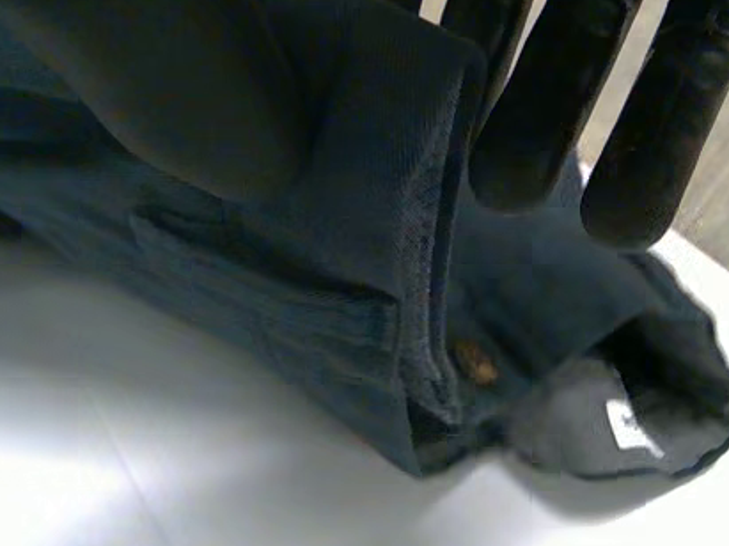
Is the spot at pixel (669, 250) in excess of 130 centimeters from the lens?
No
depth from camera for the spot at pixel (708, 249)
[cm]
Roughly 59.3 centimeters
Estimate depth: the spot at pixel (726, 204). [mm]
Roughly 579 millimeters
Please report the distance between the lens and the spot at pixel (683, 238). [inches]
Roughly 23.7 inches
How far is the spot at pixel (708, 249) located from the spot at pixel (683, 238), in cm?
Roughly 2.3 centimeters
